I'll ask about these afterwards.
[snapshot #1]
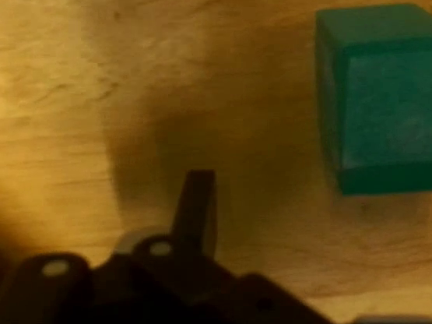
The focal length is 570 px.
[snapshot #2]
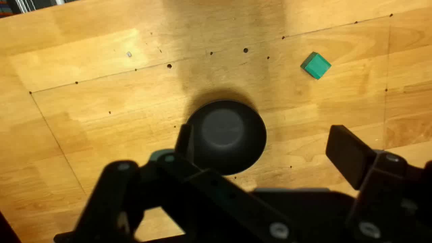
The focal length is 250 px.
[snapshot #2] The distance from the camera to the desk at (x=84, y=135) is 0.50 meters.
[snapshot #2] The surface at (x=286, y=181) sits 0.55 meters from the camera.
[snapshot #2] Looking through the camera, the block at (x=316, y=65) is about 0.45 meters away.
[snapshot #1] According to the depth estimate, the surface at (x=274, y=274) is 0.18 meters from the camera.
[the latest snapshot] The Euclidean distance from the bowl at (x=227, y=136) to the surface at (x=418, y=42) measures 0.39 meters.
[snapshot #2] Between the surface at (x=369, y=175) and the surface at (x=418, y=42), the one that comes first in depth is the surface at (x=369, y=175).
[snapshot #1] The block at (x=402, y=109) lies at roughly 0.12 meters from the camera.
